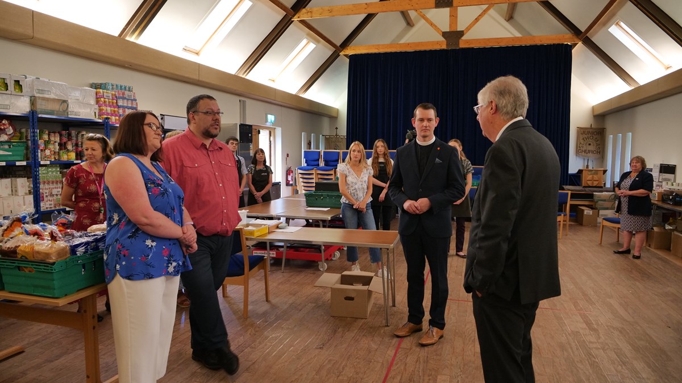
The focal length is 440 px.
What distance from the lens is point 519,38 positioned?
11273mm

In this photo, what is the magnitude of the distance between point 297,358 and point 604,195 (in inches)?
344

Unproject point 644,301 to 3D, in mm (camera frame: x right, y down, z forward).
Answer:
(3012, 1090, 4328)

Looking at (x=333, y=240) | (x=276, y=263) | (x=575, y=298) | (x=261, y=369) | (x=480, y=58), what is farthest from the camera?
(x=480, y=58)

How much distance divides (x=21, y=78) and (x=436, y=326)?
4471 millimetres

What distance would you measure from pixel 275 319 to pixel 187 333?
722 mm

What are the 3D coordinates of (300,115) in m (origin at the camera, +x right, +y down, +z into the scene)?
(-1.24, -2.32, 13.34)

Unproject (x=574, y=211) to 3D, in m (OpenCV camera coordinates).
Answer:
(5.53, 0.46, 10.35)

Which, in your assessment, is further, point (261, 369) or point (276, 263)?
point (276, 263)

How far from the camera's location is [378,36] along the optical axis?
1327 centimetres

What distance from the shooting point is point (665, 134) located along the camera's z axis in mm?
8445

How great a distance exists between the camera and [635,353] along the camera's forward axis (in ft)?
10.3

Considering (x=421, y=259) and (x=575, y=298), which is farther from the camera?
(x=575, y=298)

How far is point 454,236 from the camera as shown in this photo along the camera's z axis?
772 centimetres

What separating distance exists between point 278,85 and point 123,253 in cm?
976

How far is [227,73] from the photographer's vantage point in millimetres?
8547

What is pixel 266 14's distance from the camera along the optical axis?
8.41m

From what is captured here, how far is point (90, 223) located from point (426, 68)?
11.3m

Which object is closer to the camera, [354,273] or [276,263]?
[354,273]

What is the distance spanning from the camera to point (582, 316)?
12.7 feet

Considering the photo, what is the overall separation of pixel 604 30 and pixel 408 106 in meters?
5.58

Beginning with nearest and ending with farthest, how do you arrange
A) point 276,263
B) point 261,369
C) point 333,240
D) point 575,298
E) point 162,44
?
point 261,369 < point 333,240 < point 575,298 < point 276,263 < point 162,44

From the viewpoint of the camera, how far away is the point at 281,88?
11.4 metres
